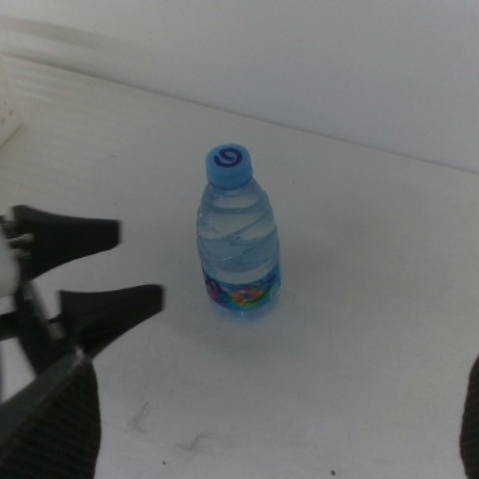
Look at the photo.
<question>How far must I push the gripper forward so the fingertips line up with the bottle? [cm] Return JSON.</question>
<answer>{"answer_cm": 30.7}</answer>
<question>Does the bottle appear on the left or right relative to the tool tip? Return JSON.</question>
<answer>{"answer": "left"}</answer>
